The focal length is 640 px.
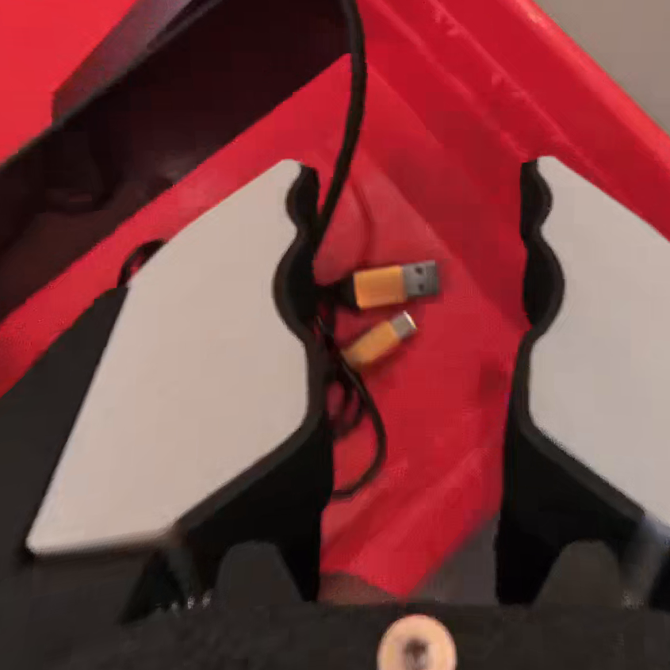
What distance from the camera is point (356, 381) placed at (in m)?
0.215

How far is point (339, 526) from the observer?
0.754 feet

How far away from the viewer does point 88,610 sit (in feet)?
0.213

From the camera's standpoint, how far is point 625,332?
0.081 m

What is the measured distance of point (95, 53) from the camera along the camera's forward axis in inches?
9.04

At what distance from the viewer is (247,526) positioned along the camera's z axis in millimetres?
74

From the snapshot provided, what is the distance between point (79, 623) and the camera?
64mm

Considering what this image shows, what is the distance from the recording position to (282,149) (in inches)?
9.36
